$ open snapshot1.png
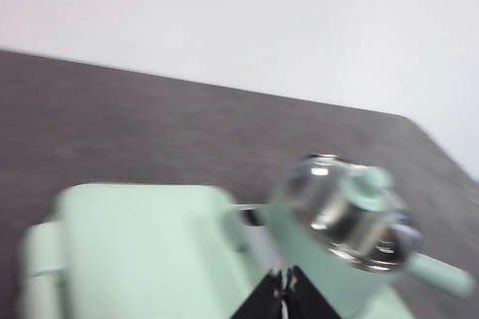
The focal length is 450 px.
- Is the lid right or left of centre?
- Right.
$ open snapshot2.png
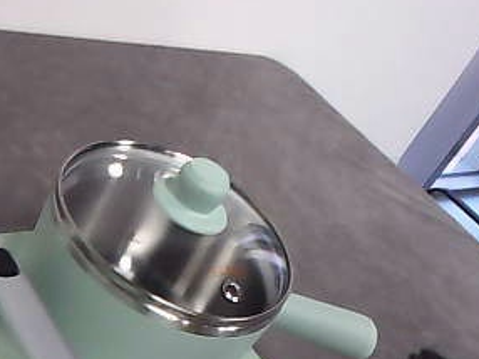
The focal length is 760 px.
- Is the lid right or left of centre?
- Left.
